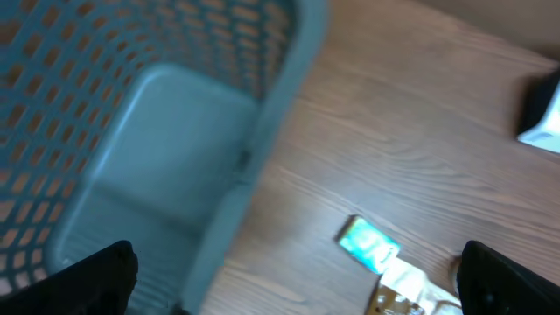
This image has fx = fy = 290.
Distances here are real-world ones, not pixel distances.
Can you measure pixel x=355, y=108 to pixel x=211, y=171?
25.4 cm.
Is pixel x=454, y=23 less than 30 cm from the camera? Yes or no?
No.
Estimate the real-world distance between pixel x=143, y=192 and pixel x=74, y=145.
11.0 cm.
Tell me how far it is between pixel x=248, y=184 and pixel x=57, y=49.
30.0 cm.
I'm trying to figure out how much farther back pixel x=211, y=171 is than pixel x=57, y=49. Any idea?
11.5 cm.
